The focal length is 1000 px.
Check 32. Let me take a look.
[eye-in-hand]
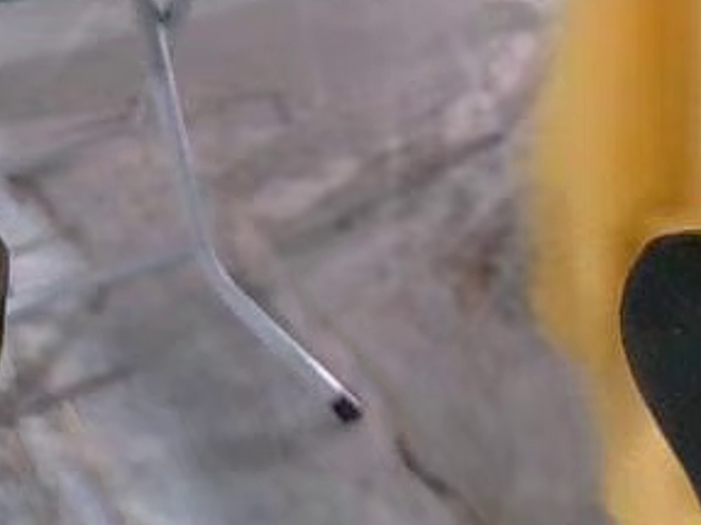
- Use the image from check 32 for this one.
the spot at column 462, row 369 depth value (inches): 44.1
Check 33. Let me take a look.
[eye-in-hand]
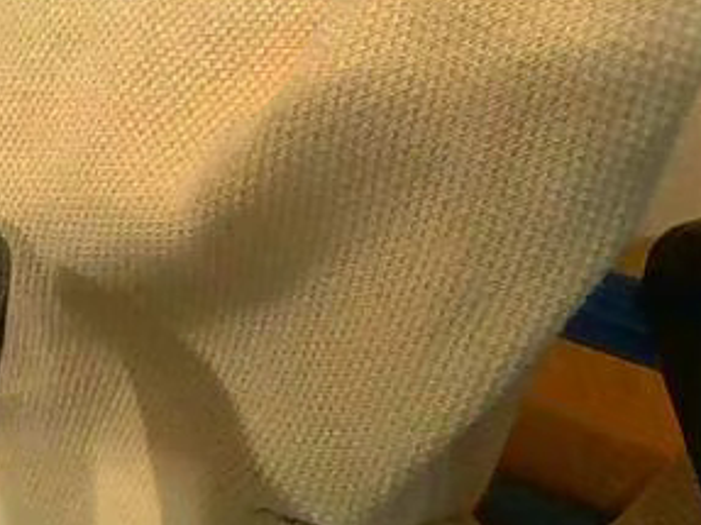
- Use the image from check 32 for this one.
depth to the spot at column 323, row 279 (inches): 46.8
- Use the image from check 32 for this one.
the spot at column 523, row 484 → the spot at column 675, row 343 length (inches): 38.0
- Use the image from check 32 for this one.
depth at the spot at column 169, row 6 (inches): 36.7
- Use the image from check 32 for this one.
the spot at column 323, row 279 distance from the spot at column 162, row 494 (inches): 13.4
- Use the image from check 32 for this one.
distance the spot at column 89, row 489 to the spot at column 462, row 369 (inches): 16.6
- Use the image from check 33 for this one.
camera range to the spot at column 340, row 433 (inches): 3.7
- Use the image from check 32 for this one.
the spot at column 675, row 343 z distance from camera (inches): 3.8
